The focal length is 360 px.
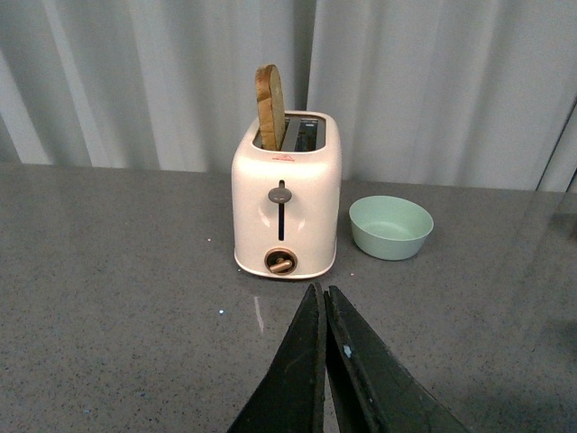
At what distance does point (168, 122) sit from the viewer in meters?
0.68

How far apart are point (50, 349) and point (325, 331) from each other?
399mm

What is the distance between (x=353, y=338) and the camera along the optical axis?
7.5 centimetres

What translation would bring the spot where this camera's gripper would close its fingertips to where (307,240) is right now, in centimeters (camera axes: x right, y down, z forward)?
(1.4, 0.0, 31.3)

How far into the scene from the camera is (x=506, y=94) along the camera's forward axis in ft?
2.03

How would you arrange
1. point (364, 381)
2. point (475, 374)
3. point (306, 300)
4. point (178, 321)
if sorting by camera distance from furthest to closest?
point (178, 321) → point (475, 374) → point (306, 300) → point (364, 381)

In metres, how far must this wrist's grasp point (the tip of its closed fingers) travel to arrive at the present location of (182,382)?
0.29

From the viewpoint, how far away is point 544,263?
1.672 ft

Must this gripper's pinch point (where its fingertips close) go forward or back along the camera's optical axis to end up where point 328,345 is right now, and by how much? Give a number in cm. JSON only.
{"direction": "back", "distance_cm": 1.7}

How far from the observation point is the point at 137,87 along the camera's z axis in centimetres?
66.1

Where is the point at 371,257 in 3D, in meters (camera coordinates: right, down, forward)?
(0.119, 0.051, 0.511)

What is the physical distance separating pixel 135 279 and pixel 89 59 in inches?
16.73

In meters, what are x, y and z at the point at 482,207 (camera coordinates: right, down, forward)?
(0.356, -0.027, 0.654)

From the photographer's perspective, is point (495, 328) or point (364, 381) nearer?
point (364, 381)

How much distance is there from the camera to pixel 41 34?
61.7cm

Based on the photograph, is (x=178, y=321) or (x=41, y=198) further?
(x=41, y=198)

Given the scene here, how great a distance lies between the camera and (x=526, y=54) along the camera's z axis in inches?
22.90

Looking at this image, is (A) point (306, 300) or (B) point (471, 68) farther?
(B) point (471, 68)

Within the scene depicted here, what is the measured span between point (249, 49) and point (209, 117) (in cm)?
16.0

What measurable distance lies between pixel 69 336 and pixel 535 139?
793 mm

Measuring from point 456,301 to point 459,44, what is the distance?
0.42 metres

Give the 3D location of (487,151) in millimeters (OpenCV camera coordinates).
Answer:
(378, -134, 678)

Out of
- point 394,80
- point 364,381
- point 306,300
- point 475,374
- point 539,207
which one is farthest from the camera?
point 539,207

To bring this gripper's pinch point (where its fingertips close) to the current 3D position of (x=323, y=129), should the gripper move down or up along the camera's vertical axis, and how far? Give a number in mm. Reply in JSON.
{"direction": "up", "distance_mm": 145}

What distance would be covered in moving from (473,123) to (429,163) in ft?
0.34

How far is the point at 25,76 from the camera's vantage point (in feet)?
2.16

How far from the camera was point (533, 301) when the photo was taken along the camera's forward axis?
0.44 m
